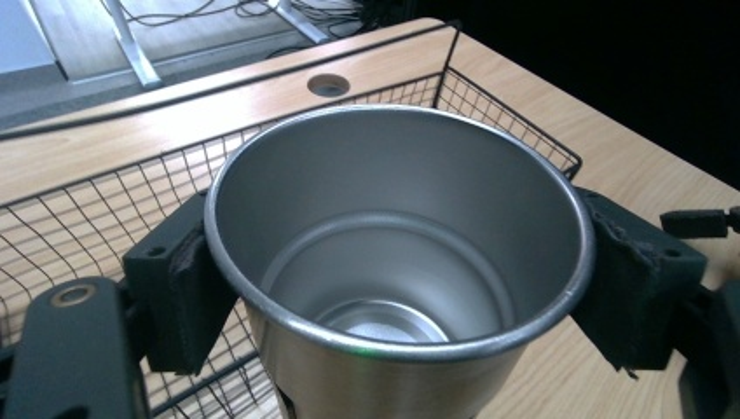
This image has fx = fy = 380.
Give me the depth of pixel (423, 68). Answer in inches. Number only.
19.0
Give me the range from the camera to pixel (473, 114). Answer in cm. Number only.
42.5
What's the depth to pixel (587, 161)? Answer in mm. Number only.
387
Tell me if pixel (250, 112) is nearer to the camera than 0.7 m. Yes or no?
yes
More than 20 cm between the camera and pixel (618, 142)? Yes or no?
yes
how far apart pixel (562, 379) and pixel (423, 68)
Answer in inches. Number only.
14.9
